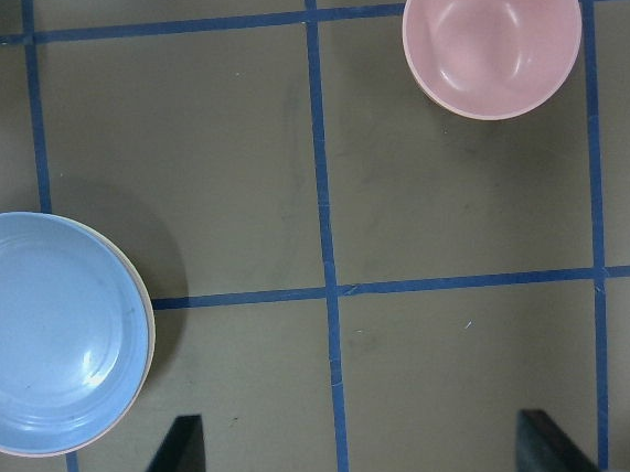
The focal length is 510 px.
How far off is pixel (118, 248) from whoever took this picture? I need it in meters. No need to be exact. 0.46 m
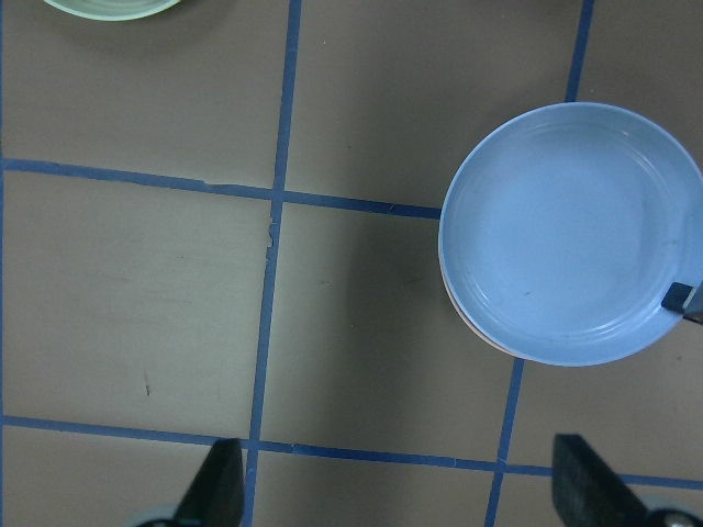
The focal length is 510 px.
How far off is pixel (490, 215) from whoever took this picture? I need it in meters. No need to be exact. 0.45 m
